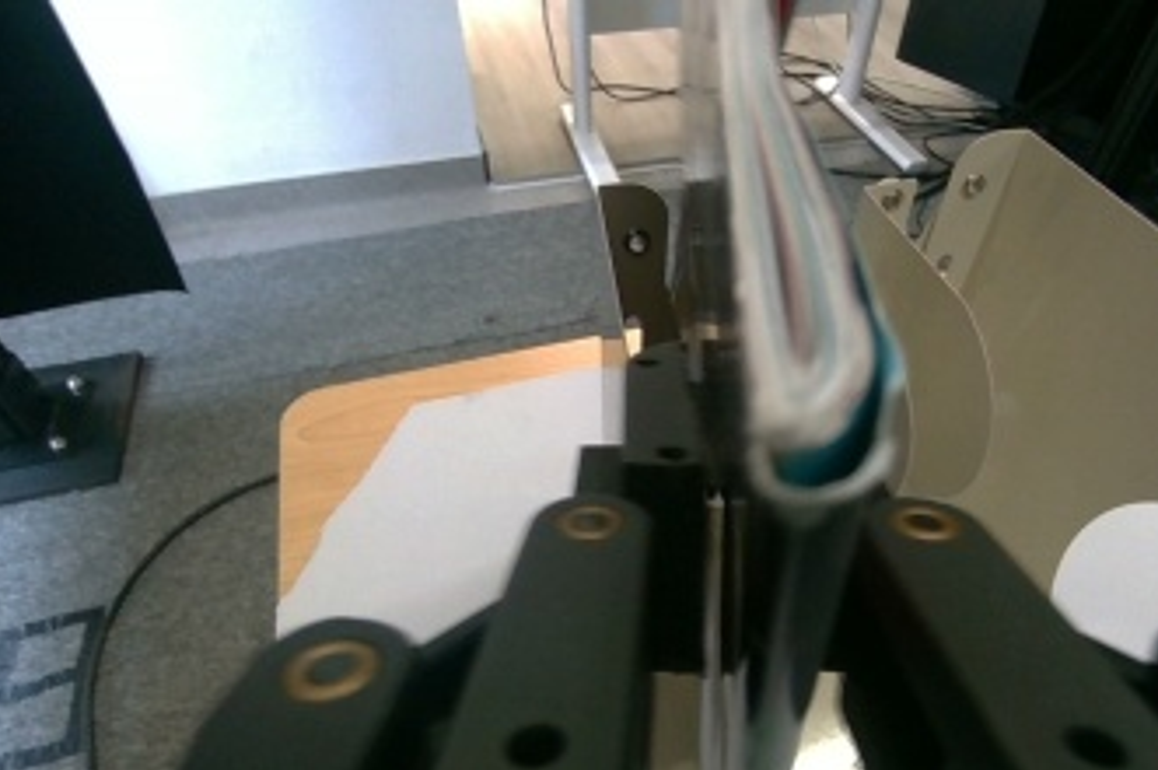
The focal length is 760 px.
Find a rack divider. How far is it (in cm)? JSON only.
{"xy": [1061, 369], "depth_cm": 27.8}
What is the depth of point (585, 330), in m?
1.445
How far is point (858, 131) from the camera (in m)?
2.041
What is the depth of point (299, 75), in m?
1.470
